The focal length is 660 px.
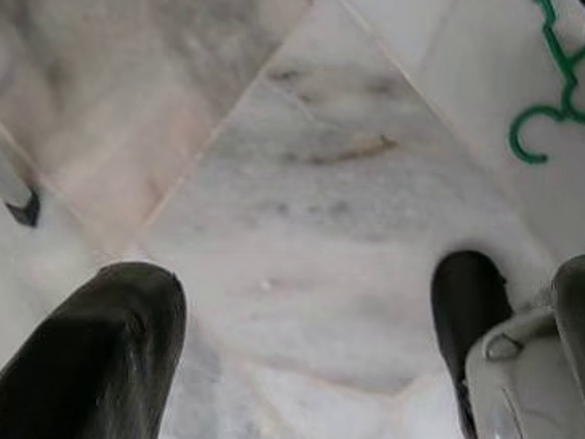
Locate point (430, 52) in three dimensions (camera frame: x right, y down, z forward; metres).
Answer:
(0.130, -0.157, 0.614)

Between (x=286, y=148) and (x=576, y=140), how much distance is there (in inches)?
10.67

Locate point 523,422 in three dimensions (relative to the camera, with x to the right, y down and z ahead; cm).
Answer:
(10.5, 9.2, 28.7)

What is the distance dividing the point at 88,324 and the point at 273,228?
0.572 metres

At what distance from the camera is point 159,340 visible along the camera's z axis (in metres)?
0.086

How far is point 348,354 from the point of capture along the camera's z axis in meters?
0.632

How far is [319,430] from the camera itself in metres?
0.640

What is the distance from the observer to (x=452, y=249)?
2.002 ft

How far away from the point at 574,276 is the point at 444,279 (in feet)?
1.694

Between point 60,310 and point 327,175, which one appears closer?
point 60,310

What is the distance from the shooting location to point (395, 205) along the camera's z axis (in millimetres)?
621

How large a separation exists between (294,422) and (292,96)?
0.322m

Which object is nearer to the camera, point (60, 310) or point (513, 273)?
point (60, 310)

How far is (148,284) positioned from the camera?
0.297ft

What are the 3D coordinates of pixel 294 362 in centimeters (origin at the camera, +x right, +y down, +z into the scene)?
(0.2, 14.3, 64.4)

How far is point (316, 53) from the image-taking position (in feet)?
2.086

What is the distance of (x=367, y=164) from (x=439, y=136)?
7.2cm

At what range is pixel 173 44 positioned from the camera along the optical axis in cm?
66.5

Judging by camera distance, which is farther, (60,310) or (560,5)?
(560,5)

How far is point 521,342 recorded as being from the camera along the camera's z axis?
0.314 meters

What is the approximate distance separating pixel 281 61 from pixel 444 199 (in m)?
0.206
